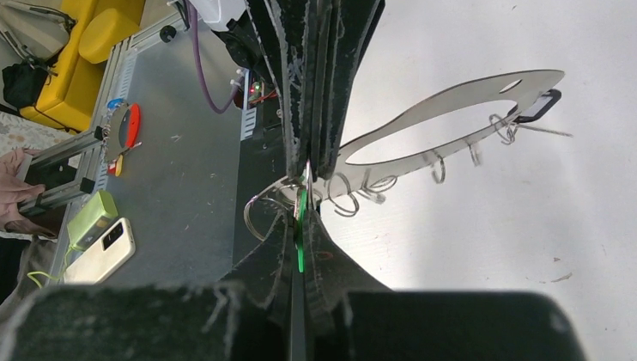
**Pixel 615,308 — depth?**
about 0.312m

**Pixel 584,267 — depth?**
about 0.330m

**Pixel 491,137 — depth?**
about 0.409m

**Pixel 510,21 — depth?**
about 0.451m

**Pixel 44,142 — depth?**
about 2.190m

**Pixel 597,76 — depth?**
about 0.383m

